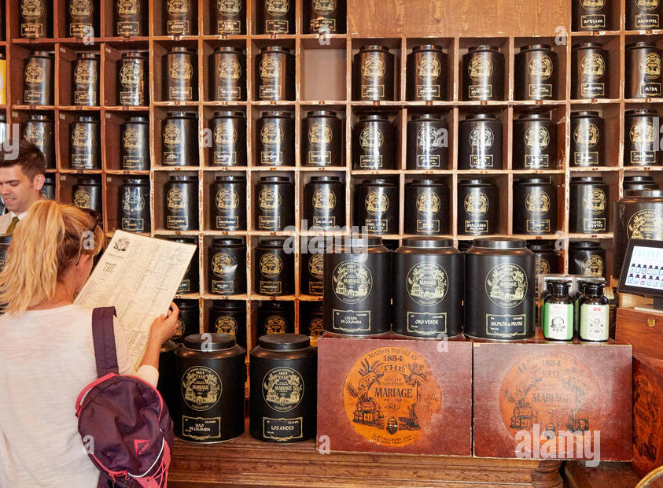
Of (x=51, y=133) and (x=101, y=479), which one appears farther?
(x=51, y=133)

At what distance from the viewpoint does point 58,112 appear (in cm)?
348

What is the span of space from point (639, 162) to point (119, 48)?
2652 mm

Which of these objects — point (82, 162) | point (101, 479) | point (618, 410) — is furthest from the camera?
point (82, 162)

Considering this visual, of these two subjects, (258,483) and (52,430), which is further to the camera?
(258,483)

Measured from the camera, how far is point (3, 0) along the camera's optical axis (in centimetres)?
361

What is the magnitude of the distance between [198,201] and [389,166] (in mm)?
969

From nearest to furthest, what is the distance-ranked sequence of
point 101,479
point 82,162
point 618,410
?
1. point 101,479
2. point 618,410
3. point 82,162

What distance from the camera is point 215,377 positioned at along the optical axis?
1.59 m

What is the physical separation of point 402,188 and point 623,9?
1.34 metres

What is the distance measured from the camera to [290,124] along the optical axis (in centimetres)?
336

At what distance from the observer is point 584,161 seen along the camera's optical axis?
322 centimetres

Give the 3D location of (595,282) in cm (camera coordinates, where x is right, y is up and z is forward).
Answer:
(62, -9, 159)

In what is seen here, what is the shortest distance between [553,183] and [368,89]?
3.36ft

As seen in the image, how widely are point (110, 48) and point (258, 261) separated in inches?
52.9

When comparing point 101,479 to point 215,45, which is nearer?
point 101,479

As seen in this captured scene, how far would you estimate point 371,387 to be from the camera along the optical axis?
5.16 feet

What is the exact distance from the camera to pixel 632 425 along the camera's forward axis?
154 cm

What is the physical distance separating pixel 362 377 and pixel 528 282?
1.47ft

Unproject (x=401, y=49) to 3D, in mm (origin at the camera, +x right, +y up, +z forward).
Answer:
(339, 940, 3321)

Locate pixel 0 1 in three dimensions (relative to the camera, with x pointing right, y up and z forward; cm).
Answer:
(-174, 127, 359)

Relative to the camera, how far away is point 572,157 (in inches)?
128

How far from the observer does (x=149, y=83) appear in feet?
11.4
